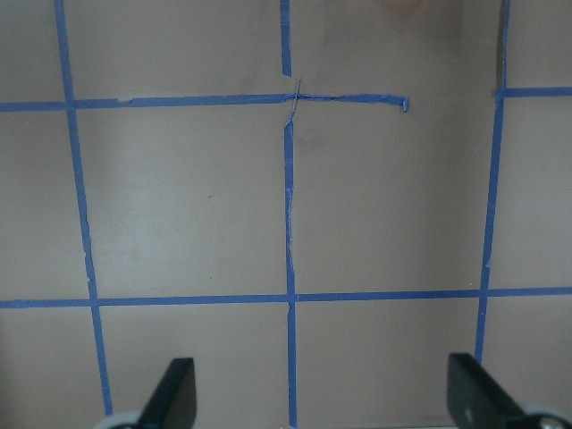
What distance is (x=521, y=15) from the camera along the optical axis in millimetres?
444

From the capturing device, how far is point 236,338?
52.6 centimetres

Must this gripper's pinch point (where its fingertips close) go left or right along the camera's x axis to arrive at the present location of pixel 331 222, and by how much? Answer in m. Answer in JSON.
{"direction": "right", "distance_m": 0.040}

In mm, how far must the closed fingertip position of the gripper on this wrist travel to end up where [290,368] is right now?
400

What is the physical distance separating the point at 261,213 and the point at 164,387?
0.372 meters

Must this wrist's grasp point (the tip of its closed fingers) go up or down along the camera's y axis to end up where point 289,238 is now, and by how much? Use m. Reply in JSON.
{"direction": "up", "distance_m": 0.031}

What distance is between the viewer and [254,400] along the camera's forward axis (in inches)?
21.47

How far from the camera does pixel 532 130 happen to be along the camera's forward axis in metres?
0.470

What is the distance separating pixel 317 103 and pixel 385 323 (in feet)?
0.928

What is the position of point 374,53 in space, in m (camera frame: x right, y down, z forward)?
(0.095, -0.178, 0.453)

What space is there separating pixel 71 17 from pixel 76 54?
0.124 ft

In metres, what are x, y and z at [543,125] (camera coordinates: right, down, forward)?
(0.291, -0.103, 0.469)

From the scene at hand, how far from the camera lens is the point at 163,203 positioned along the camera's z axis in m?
0.489

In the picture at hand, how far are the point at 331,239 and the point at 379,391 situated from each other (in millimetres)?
216

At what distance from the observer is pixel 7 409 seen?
0.550m

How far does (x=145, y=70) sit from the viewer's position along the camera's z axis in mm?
457

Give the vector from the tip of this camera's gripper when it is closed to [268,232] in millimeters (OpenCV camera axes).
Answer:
(-34, -38, 336)

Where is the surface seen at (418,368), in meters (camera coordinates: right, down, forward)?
(0.170, 0.197, 0.535)

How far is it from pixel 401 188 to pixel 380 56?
14.9 cm

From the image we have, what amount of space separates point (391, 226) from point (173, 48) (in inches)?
12.53

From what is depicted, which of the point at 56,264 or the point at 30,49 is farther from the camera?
the point at 56,264

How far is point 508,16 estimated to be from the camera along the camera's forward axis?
0.444m

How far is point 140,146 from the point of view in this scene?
0.475m

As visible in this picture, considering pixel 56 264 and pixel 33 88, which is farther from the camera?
pixel 56 264
